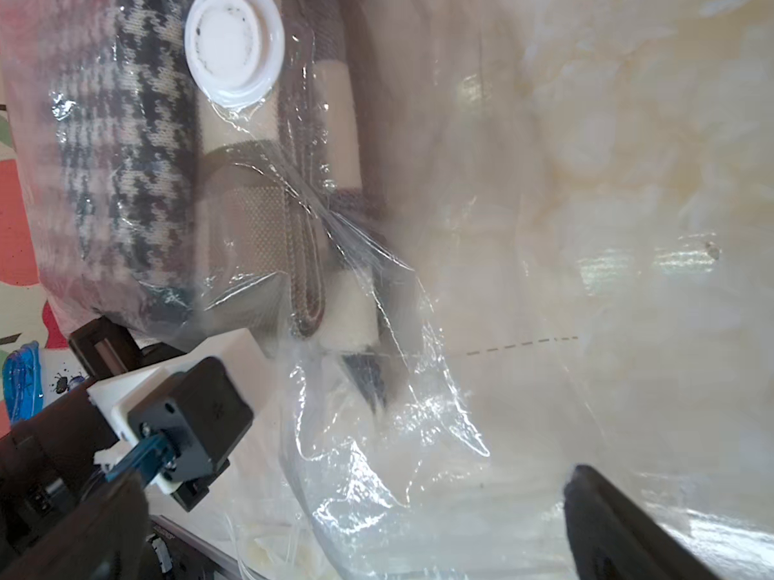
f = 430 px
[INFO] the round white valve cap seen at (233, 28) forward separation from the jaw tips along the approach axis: 15.0 cm
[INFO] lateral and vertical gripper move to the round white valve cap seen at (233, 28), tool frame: left: 5.2 cm and up: 8.5 cm
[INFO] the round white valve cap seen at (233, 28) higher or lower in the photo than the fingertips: higher
